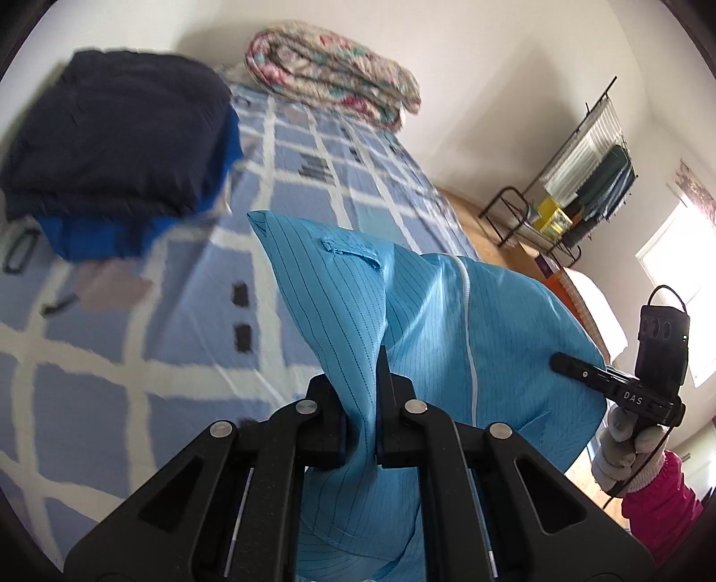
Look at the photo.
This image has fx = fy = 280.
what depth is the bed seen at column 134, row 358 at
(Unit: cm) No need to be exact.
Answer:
The distance from the camera to the bed seen at column 134, row 358 is 20 cm.
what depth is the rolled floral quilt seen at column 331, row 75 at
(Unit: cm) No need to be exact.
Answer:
The distance from the camera to the rolled floral quilt seen at column 331, row 75 is 81 cm.
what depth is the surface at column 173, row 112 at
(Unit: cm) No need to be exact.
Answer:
The distance from the camera to the surface at column 173, row 112 is 23 cm.
